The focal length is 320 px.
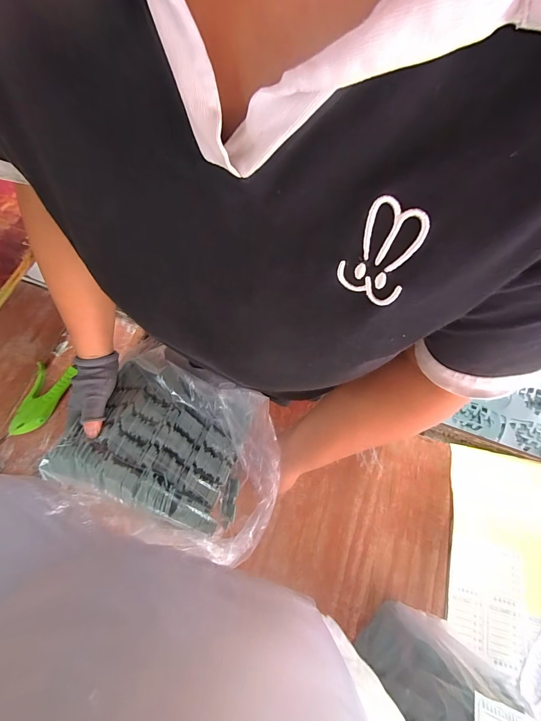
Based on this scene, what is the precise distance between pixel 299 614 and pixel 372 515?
1.147 feet

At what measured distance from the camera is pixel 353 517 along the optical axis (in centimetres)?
47.6

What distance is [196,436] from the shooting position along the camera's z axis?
0.414 meters

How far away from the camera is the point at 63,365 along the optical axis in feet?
1.824

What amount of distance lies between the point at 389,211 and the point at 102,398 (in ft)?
1.315

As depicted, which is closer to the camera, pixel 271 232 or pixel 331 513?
pixel 271 232

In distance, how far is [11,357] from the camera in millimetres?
557

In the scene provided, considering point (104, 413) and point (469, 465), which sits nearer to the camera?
point (104, 413)

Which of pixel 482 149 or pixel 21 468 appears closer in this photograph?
pixel 482 149

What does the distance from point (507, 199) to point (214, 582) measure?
219 millimetres

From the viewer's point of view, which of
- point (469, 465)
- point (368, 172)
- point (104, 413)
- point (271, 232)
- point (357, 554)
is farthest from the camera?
point (469, 465)

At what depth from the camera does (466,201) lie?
111 millimetres

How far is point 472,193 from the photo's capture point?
11.0 cm

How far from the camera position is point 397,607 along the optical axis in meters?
0.416

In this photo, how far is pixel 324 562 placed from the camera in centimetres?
45.5

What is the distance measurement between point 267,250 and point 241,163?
38mm

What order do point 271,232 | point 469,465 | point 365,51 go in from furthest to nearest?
point 469,465
point 271,232
point 365,51

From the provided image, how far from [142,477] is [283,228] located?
0.343 meters

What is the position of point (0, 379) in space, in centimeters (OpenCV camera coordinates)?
(-46.4, 3.3, 54.2)

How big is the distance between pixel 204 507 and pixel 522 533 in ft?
1.522

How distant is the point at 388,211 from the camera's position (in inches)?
4.89

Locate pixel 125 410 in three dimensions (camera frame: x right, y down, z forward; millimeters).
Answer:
(-190, 65, 413)

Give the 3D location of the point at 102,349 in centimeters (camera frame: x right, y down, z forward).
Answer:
(-22.1, -1.5, 41.5)
